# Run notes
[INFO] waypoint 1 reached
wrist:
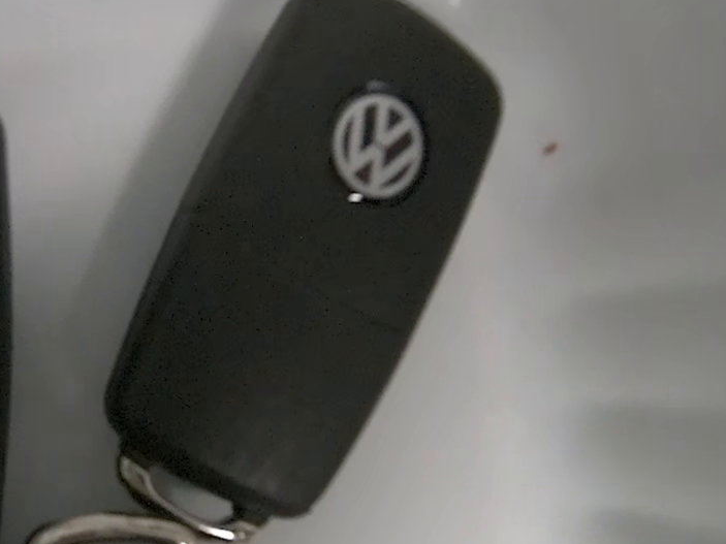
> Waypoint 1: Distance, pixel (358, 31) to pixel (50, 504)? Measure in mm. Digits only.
70
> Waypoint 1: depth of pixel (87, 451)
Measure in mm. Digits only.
90
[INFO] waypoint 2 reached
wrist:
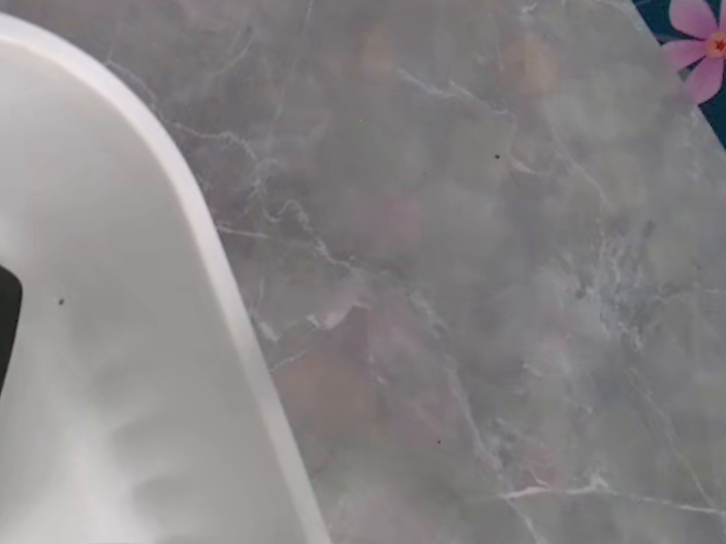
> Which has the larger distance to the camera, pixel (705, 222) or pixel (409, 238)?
pixel (705, 222)
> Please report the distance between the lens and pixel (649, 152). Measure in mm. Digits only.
418
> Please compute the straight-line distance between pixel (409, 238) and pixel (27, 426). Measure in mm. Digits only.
165
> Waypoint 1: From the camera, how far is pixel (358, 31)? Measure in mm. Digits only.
91
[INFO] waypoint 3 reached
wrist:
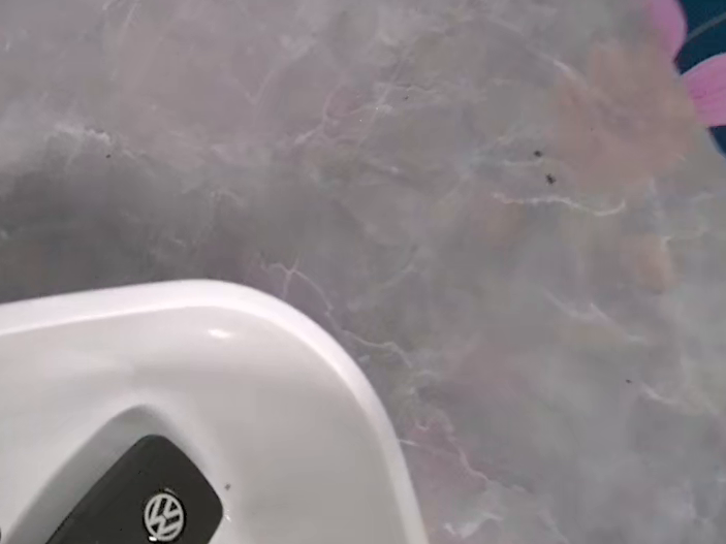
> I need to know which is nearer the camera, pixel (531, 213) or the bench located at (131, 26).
bench located at (131, 26)
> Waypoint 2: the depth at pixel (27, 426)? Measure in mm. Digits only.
166
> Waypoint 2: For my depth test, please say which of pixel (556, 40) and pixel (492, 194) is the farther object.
pixel (556, 40)
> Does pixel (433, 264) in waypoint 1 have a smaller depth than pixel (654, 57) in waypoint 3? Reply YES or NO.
YES
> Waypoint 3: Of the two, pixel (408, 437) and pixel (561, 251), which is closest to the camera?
pixel (408, 437)
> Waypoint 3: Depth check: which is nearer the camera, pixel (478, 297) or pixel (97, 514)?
pixel (97, 514)
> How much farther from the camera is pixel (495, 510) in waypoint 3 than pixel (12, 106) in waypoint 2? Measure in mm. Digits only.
150
